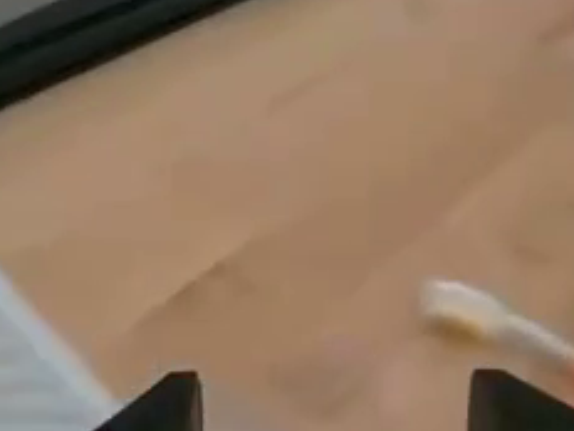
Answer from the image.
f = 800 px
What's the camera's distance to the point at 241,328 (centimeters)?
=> Its depth is about 31.1 centimeters.
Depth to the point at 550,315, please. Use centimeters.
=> 36.8 centimeters or so.
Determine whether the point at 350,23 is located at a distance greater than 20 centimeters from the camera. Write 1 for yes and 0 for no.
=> 1
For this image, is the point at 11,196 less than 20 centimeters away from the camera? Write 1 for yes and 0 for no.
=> 0
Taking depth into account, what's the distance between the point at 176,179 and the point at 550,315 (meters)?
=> The distance is about 0.180 meters.
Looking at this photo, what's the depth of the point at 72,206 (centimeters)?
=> 32.0 centimeters, roughly.
